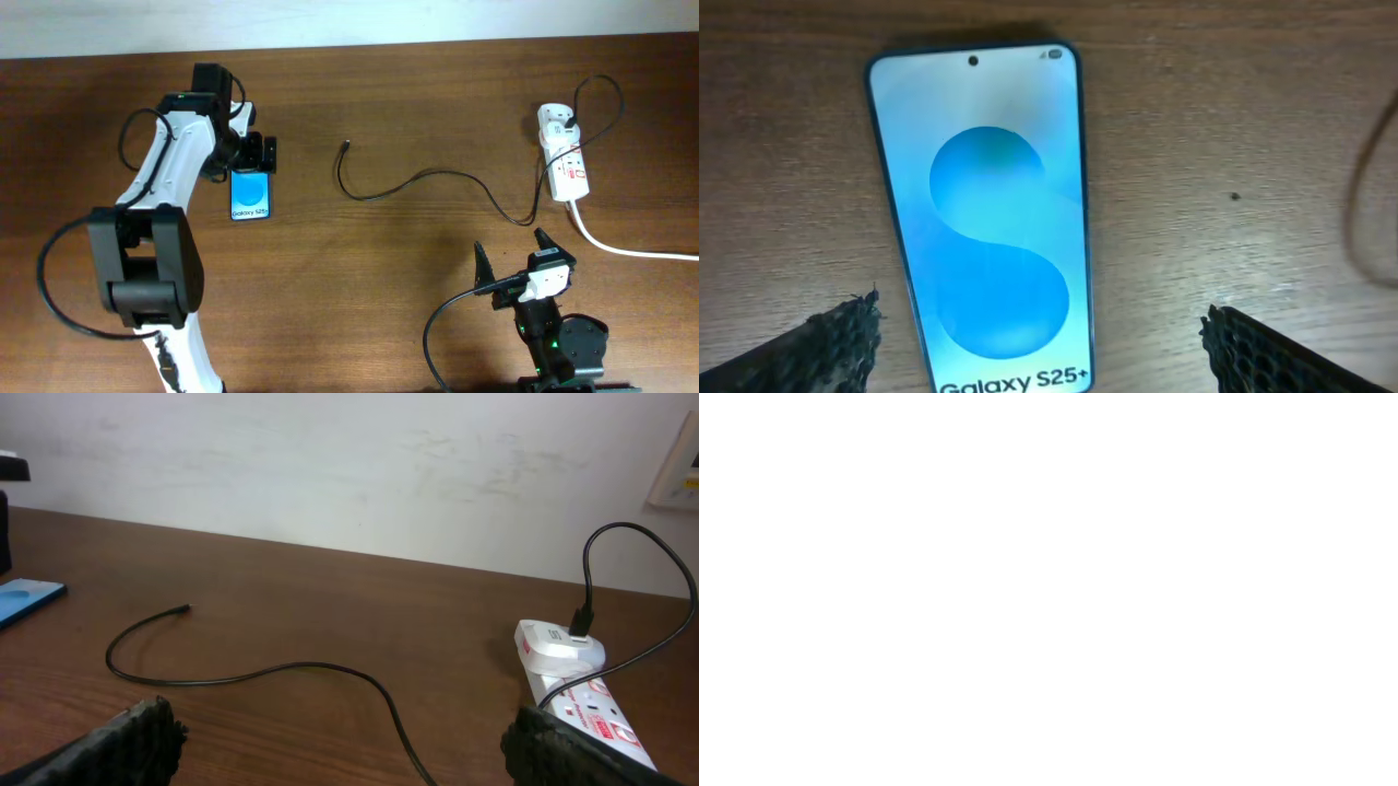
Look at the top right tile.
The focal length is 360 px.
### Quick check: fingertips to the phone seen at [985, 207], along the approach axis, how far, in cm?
5.1

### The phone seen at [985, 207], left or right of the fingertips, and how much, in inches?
left by 0.9

